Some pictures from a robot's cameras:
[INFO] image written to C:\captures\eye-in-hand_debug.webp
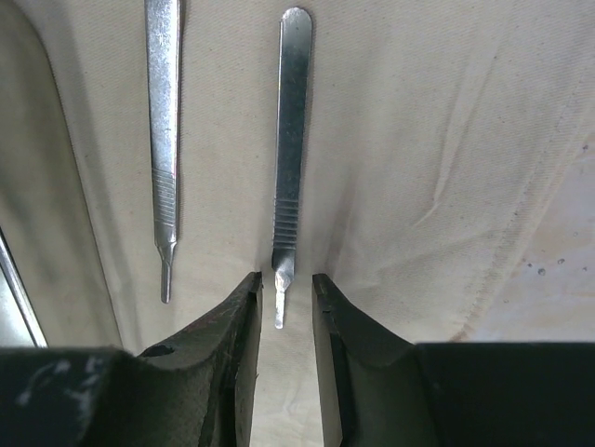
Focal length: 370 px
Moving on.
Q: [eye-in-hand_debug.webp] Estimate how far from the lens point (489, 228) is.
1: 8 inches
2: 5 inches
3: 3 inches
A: 2
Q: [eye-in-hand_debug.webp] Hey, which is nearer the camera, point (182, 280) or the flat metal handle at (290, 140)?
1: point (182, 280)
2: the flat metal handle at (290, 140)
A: 2
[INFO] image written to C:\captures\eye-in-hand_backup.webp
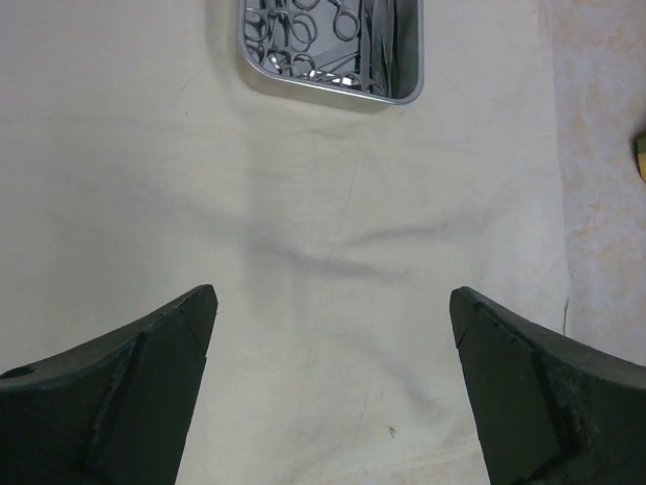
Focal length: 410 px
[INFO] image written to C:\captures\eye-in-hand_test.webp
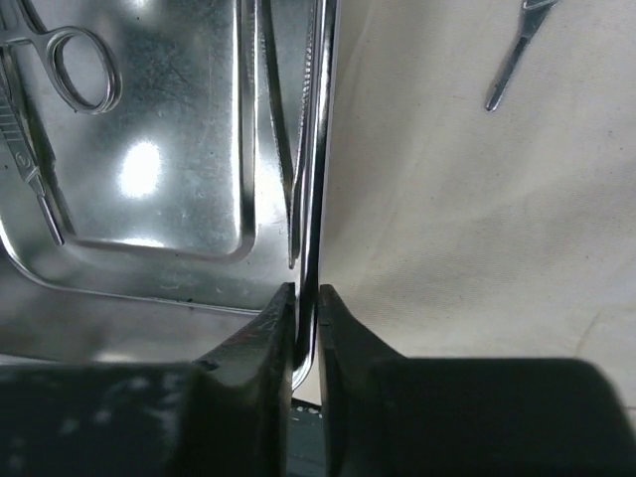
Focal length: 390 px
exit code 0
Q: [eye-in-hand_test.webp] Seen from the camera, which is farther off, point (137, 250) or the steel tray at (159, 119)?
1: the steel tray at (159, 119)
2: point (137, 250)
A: 2
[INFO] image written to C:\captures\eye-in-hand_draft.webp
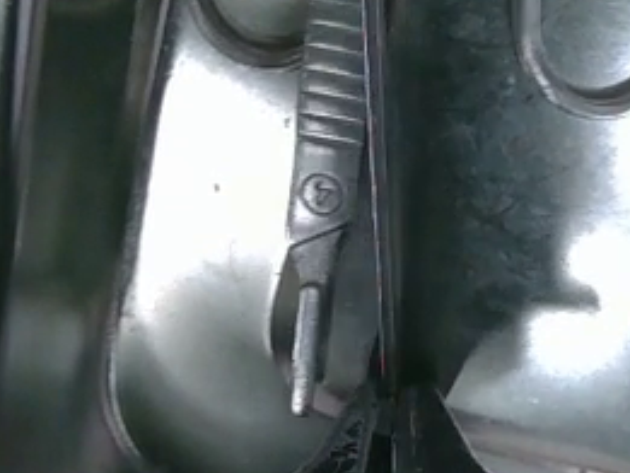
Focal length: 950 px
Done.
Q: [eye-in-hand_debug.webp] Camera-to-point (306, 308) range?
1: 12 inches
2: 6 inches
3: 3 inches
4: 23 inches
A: 2
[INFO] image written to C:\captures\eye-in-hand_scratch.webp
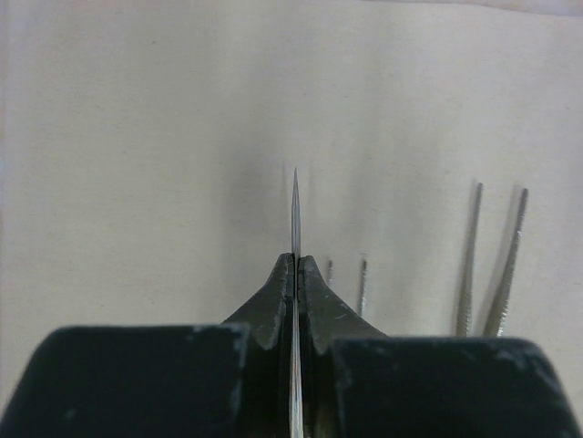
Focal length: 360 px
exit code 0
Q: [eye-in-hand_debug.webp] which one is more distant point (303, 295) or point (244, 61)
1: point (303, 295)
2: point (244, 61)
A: 1
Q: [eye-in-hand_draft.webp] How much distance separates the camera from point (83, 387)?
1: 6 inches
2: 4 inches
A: 1
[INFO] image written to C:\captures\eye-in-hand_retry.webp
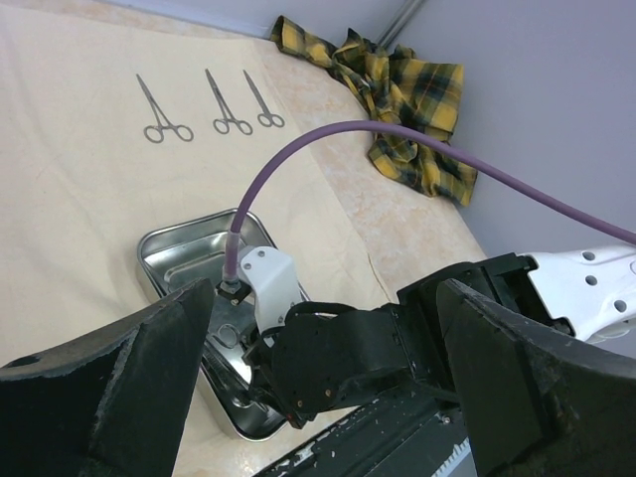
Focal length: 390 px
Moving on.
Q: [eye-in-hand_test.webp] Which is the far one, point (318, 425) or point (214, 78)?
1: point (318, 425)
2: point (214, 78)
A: 1
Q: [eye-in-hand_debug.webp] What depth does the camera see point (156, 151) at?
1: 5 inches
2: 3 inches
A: 1
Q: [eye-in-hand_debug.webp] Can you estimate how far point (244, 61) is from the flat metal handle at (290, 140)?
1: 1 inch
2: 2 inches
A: 1
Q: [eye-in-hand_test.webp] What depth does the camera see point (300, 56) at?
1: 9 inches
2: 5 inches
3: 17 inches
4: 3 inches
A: 2
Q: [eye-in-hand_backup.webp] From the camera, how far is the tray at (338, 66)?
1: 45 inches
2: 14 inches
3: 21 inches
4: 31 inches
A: 2
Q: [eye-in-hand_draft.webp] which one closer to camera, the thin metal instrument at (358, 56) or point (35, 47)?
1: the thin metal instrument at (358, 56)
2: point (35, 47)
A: 2
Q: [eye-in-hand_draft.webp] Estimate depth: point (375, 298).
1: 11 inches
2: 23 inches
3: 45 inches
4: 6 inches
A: 4
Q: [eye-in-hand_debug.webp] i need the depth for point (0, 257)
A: 4 inches
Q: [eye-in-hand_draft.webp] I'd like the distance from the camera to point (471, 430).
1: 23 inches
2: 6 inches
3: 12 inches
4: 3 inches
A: 2
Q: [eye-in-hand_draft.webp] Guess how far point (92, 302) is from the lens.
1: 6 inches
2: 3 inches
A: 1
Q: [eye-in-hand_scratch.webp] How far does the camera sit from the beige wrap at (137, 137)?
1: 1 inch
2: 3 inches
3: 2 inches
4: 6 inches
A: 4
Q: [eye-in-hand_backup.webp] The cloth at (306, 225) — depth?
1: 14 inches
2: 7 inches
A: 1
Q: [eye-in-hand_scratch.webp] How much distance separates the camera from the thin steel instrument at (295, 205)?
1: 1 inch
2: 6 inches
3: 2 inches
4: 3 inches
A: 2
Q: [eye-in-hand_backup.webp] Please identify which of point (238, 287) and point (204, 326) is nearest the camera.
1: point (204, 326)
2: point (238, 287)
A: 1
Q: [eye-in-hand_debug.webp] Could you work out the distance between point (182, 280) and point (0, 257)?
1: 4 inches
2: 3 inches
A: 2
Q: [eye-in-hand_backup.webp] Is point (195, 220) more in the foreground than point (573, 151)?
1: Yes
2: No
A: 1
